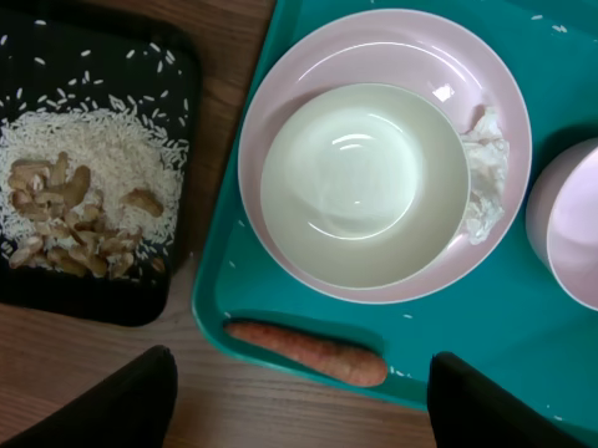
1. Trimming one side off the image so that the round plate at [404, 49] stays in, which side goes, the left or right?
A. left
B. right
A. left
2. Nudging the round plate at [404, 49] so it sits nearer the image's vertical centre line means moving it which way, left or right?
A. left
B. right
A. left
